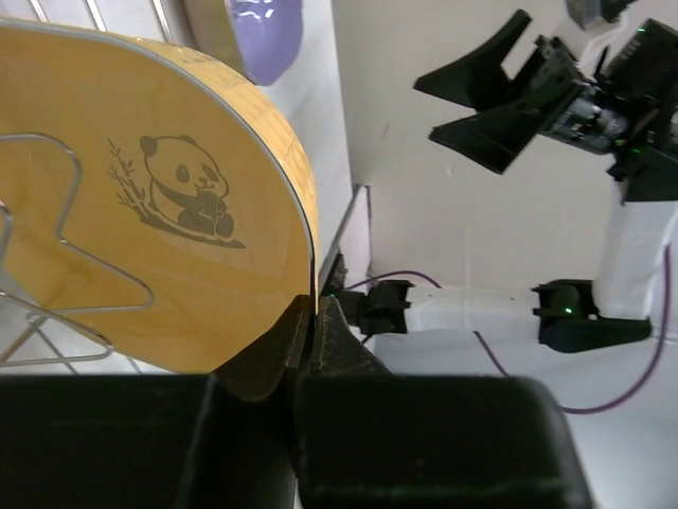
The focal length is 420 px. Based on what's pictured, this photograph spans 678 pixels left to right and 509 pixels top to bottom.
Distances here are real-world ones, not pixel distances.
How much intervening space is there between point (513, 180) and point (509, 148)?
45.8 centimetres

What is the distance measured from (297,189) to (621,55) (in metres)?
0.405

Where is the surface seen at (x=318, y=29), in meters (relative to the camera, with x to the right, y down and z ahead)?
(-0.017, -0.305, 0.550)

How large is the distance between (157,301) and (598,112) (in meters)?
0.392

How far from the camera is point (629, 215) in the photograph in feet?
1.475

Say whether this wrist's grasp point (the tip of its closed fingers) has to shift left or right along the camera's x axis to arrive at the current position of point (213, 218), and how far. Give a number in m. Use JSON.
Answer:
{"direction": "left", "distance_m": 0.043}

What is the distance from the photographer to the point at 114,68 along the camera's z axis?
0.135 metres

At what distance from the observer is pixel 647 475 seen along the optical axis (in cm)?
126.1

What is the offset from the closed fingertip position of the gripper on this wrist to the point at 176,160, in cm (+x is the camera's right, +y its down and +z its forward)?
(-5.4, -5.5, 1.1)

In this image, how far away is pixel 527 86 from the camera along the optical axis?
40.0cm

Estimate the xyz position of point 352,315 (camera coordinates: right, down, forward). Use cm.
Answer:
(3.6, 9.5, 70.0)

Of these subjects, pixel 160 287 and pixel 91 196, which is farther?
pixel 160 287

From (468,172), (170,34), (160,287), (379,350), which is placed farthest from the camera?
(379,350)

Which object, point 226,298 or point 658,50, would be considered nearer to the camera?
point 226,298

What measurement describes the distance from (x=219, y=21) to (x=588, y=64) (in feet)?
1.017

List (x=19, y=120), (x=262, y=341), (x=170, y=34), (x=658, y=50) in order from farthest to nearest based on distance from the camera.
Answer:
(x=658, y=50), (x=170, y=34), (x=19, y=120), (x=262, y=341)

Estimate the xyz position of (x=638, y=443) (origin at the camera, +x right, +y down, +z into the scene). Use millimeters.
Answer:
(957, 576, 1281)

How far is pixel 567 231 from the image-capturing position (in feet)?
2.750

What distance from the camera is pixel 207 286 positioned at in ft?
0.628

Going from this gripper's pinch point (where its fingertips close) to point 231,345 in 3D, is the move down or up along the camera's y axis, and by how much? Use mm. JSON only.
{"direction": "down", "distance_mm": 22}

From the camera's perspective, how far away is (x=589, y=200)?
0.778 metres

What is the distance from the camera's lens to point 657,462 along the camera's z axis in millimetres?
1263

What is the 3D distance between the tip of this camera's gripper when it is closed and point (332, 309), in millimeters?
26

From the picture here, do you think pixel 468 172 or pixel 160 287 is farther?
pixel 468 172

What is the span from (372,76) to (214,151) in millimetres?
662

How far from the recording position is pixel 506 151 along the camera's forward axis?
0.383 metres

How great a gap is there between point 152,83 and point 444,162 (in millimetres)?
745
